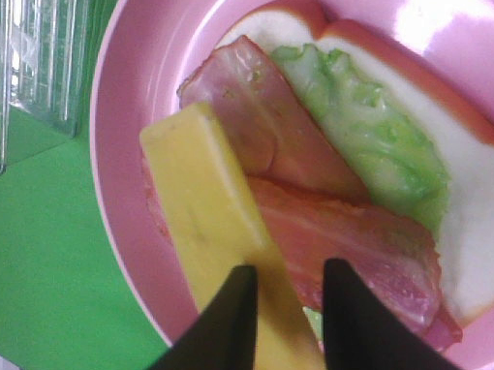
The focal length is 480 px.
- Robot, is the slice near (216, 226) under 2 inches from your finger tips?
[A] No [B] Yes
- B
